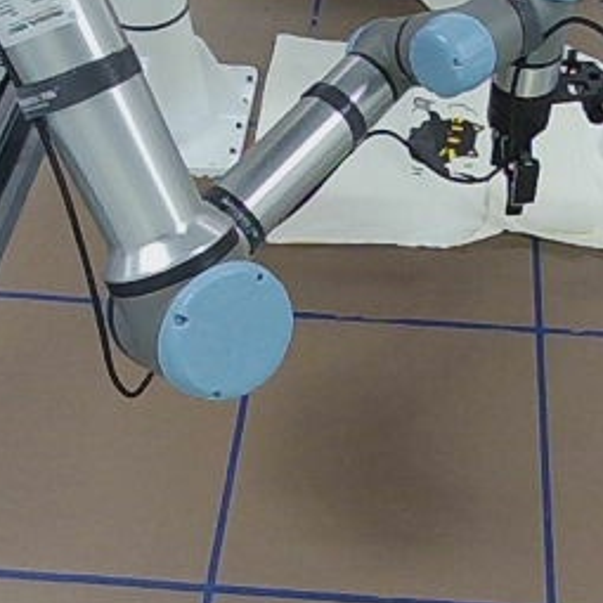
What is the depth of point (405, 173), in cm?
140.6
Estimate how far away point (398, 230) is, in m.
1.334
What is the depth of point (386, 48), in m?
0.929
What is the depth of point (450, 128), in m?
1.472
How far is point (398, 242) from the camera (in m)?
1.327
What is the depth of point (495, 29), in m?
0.845
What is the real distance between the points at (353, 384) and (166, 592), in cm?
35.7
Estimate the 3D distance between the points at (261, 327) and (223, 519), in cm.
43.2
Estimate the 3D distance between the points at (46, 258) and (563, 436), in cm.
80.2
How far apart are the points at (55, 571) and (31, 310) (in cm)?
40.2
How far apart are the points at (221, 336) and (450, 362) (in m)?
0.558
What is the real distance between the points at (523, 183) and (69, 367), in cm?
65.6
